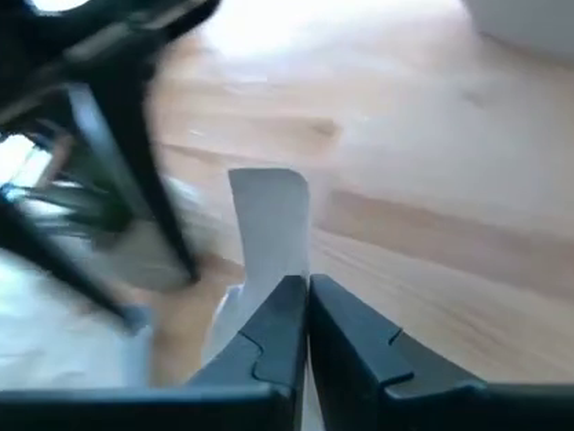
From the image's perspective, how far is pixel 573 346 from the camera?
0.195 meters

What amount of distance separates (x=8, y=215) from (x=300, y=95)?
0.971 feet

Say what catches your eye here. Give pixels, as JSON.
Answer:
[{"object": "clear wrapper", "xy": [270, 269]}]

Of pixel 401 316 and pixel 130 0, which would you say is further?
pixel 401 316

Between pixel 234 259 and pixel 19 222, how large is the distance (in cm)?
22.1

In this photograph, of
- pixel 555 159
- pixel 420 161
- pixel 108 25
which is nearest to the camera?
pixel 108 25

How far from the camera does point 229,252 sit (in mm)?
345

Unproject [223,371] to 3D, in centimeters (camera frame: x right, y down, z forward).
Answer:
(-0.9, 2.1, 6.1)

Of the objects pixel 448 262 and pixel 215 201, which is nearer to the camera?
pixel 448 262

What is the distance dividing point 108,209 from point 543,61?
0.956 ft

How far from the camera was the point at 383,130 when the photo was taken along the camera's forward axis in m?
0.314

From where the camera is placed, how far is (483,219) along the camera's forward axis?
0.244m

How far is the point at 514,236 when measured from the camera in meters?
0.230

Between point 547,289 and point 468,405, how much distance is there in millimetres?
202

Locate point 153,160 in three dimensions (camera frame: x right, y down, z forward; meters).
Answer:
(-0.042, -0.017, 0.137)

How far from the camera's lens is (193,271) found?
0.486 feet

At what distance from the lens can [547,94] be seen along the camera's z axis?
256mm

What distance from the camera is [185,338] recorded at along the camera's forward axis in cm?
33.0
